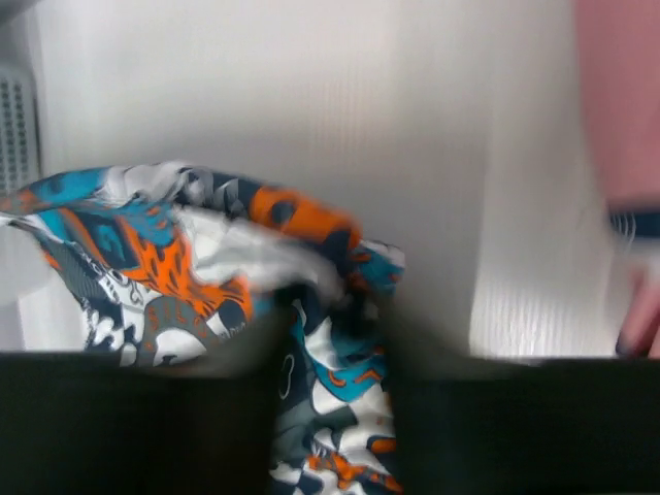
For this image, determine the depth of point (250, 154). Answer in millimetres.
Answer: 321 mm
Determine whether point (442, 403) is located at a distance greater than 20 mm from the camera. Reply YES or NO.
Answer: YES
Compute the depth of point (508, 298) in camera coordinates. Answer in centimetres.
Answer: 21.6 cm
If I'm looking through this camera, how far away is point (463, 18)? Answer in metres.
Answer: 0.219 m
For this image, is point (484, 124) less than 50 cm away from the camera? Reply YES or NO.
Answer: YES
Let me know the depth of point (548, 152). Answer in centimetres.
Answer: 20.0 cm
